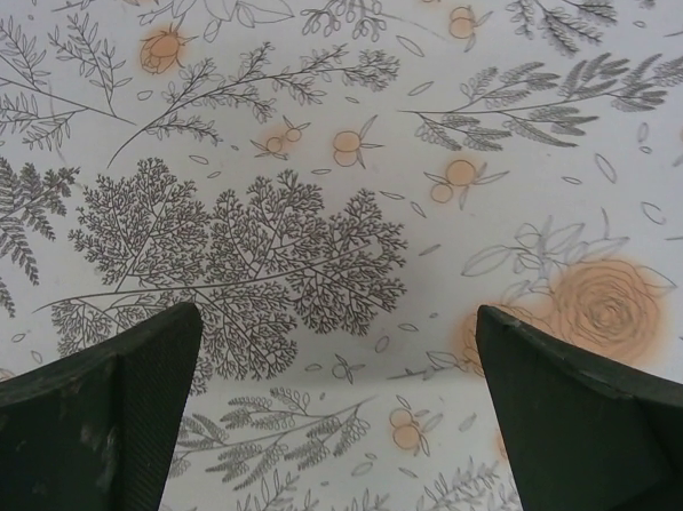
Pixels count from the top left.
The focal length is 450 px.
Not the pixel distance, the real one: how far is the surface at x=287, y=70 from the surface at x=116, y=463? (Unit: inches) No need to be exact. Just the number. 6
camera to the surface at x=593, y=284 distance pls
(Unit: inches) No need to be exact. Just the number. 7
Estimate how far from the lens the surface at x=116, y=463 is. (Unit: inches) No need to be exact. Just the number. 4
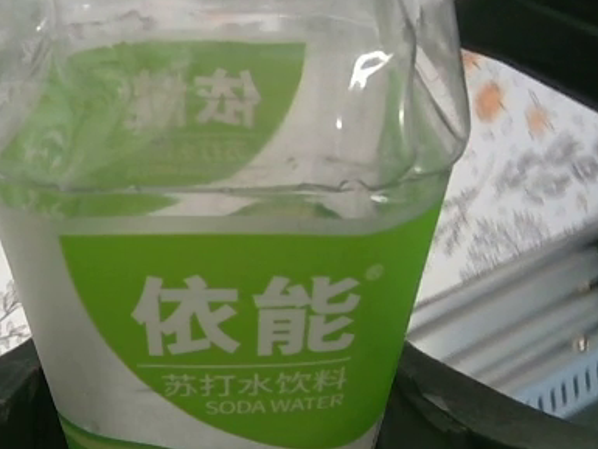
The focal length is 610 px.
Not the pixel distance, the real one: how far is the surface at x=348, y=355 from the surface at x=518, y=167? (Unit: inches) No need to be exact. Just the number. 13
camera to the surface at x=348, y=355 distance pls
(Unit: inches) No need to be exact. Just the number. 3
